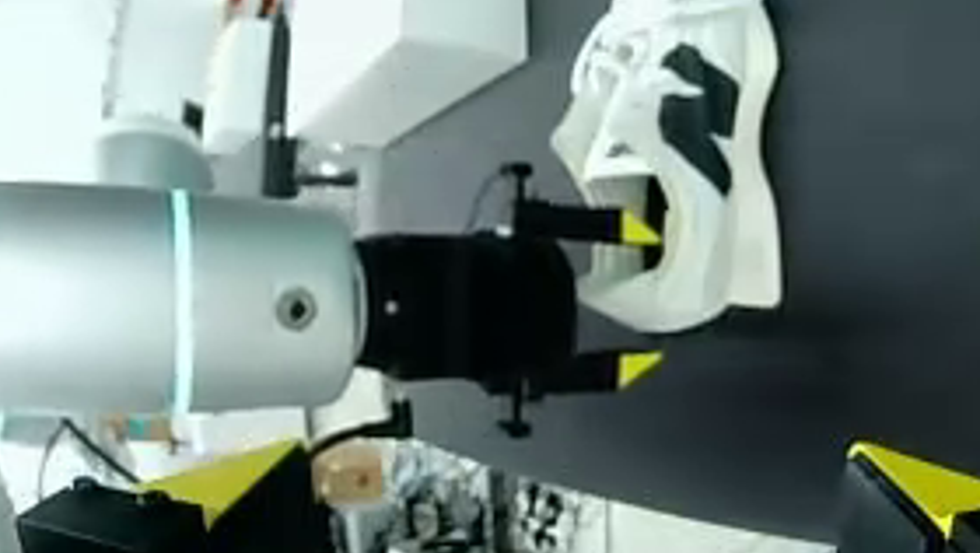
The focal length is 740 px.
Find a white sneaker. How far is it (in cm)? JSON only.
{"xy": [673, 71], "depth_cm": 45.4}
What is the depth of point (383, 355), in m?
0.323
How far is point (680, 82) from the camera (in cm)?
45.2
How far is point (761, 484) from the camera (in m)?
0.457
